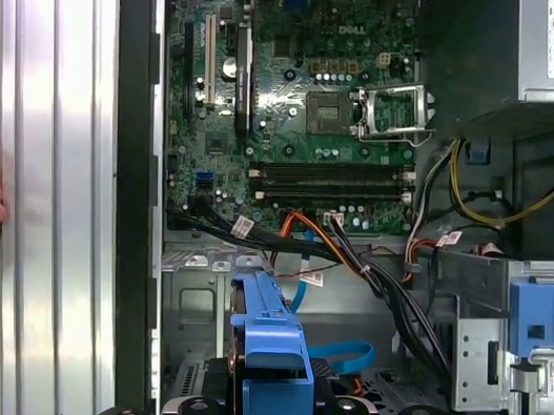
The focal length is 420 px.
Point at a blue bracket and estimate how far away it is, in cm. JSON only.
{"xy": [279, 398], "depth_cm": 12.1}
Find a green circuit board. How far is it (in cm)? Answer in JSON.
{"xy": [342, 44], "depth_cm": 41.4}
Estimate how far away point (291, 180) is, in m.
0.41
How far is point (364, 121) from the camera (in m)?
0.41
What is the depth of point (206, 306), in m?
0.42
